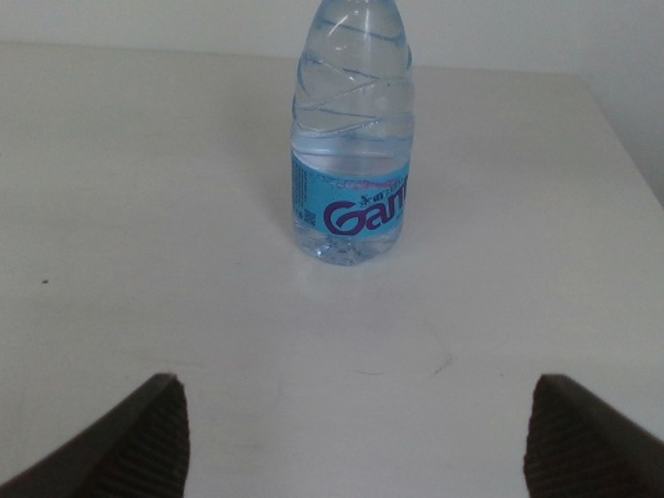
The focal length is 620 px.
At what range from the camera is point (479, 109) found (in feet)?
1.74

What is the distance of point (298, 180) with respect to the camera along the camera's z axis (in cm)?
33.5

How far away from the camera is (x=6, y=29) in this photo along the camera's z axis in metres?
0.62

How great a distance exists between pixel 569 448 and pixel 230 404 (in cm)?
20.0

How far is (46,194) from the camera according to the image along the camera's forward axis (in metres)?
0.41

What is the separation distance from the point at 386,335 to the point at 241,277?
89 millimetres

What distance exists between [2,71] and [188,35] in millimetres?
170

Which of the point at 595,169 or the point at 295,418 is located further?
the point at 595,169

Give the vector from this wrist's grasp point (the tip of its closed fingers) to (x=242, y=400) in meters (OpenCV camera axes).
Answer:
(-0.046, 0.036, 0.162)

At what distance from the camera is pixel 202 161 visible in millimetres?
446

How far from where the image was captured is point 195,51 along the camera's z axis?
61.7 centimetres

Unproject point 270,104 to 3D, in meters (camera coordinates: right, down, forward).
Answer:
(-0.052, -0.121, 0.526)

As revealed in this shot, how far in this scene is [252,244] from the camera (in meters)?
0.37

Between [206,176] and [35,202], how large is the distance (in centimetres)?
10.9

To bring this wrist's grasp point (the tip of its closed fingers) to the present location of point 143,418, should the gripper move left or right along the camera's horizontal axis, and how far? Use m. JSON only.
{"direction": "left", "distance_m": 0.035}

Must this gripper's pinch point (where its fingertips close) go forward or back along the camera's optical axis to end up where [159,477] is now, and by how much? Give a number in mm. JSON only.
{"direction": "back", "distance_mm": 17}

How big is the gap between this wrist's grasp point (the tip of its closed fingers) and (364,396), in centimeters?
17.1

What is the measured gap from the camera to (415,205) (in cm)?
41.2

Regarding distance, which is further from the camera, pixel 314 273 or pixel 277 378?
pixel 314 273

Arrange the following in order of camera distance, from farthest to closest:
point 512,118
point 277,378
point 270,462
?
1. point 512,118
2. point 277,378
3. point 270,462

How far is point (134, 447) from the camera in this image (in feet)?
0.30

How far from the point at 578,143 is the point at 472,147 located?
0.09 m

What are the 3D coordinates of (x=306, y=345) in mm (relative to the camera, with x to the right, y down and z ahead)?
(-13, 47, 309)

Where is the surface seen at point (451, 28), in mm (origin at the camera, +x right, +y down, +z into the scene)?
(111, -205, 584)

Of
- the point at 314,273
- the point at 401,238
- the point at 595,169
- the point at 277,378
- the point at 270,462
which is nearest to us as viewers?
the point at 270,462

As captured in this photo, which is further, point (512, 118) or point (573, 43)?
point (573, 43)

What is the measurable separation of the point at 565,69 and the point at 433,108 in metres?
0.16
